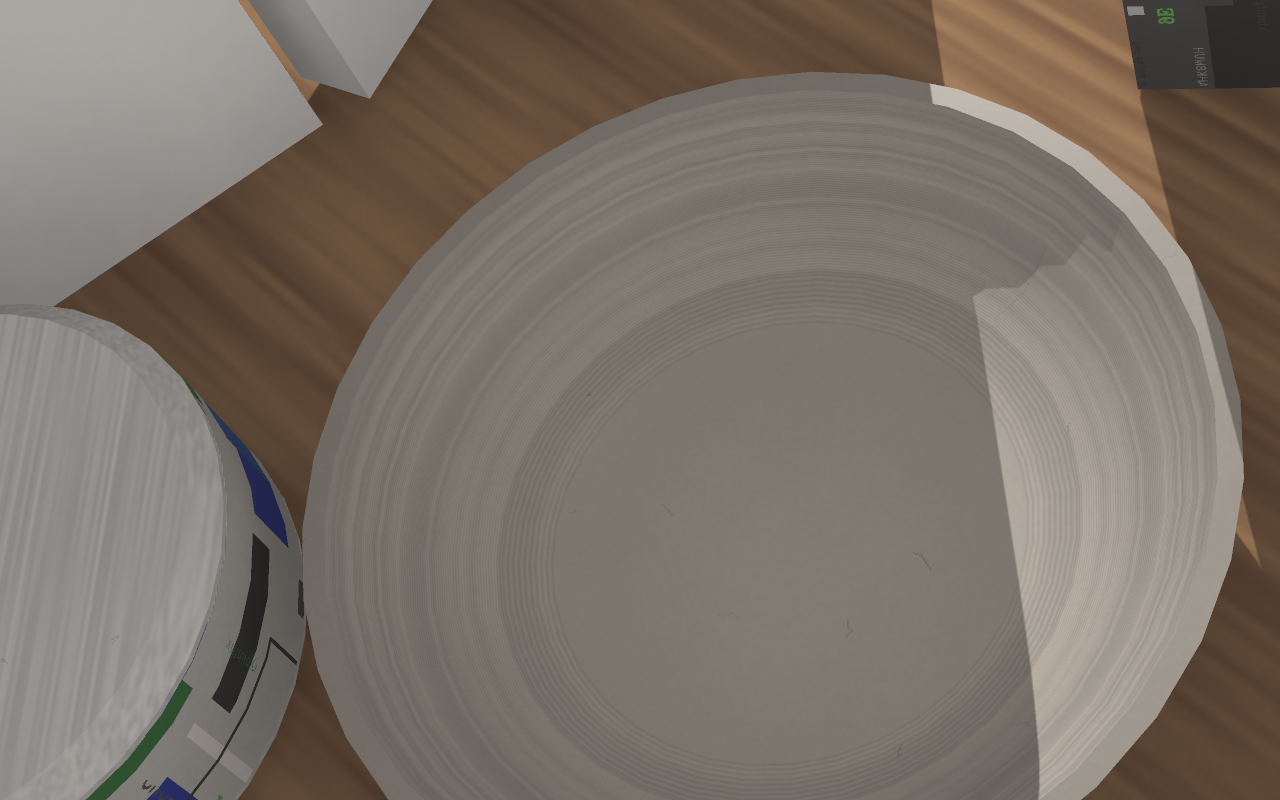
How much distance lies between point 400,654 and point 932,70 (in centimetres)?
11.7

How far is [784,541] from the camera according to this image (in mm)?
309

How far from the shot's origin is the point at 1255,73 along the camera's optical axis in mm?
322

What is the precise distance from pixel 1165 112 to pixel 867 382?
58 millimetres

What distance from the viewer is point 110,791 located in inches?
11.49

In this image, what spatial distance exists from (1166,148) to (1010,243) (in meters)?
0.03

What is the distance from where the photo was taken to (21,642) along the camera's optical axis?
0.30 meters

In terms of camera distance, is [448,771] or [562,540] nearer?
[448,771]

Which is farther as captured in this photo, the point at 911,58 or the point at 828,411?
the point at 911,58

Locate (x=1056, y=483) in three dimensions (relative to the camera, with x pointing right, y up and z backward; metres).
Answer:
(0.053, -0.011, -0.300)

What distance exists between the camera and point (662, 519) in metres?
0.32

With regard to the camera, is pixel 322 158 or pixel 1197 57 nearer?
pixel 1197 57

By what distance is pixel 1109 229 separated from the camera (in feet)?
0.98

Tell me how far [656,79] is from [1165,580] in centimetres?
12.2

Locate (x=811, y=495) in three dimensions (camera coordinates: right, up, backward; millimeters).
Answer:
(23, -13, -311)

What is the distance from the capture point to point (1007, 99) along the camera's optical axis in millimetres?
337

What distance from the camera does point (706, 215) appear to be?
12.89 inches

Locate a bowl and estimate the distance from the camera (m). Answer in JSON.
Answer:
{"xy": [778, 465], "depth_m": 0.314}
